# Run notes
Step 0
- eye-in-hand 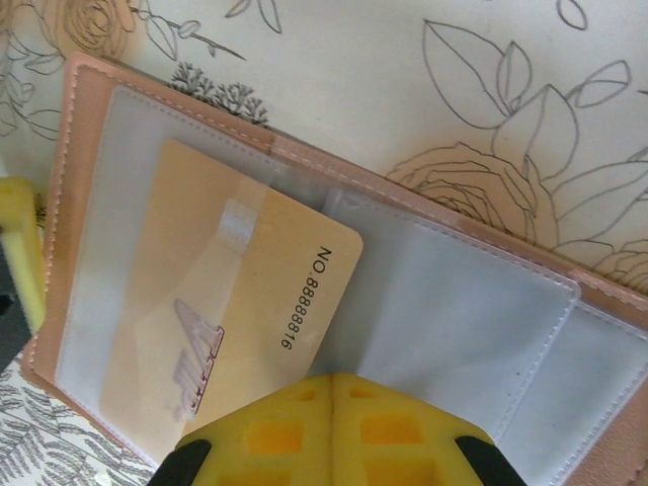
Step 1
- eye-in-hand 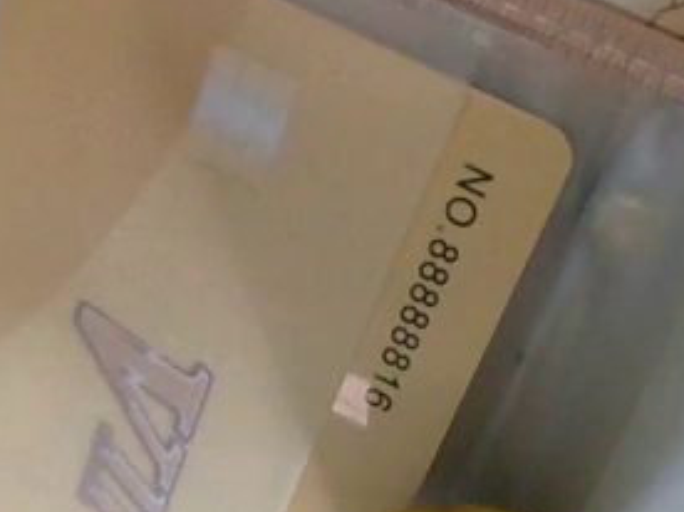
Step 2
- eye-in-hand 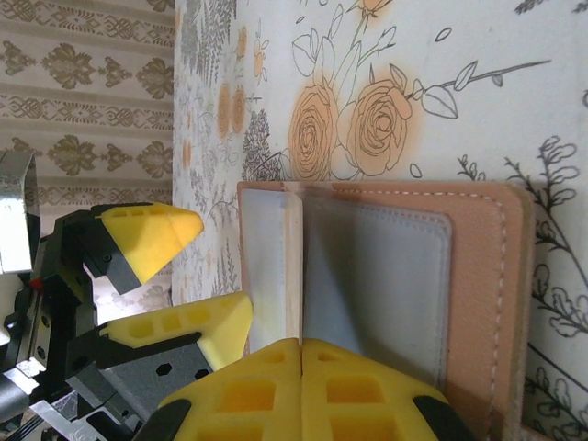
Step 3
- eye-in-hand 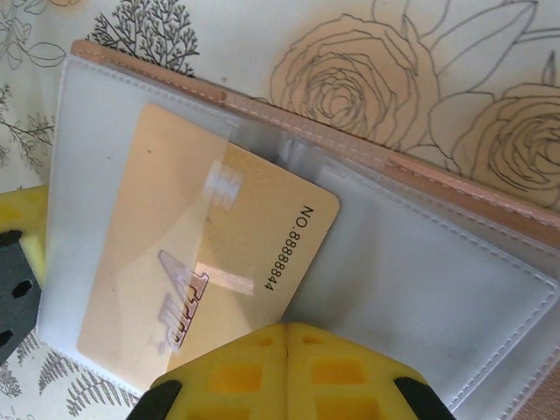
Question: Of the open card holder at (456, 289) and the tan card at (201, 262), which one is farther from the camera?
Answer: The tan card.

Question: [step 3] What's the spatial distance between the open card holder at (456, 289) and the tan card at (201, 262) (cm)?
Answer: Approximately 6.5 centimetres.

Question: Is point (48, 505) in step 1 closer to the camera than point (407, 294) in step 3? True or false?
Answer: False.

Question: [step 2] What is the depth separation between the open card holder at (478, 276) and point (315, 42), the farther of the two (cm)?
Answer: Approximately 6.8 centimetres.

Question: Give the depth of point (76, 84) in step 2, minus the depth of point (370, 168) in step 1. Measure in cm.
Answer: 49.4 centimetres.

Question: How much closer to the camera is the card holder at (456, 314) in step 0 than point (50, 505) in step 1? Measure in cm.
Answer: 2.7 centimetres.

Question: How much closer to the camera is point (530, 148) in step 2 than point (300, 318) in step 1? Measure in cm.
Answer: 3.5 centimetres.

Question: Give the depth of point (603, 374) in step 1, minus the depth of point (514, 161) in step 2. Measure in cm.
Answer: 2.4 centimetres.

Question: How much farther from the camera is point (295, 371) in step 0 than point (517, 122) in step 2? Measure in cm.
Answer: 3.7 centimetres.

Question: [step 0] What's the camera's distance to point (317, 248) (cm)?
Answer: Approximately 9.1 centimetres.

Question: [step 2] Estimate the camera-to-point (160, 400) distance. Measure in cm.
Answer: Approximately 14.3 centimetres.

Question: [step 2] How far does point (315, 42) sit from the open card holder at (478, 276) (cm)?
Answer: Approximately 10.4 centimetres.

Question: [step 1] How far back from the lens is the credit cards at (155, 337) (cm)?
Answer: Approximately 10.3 centimetres.

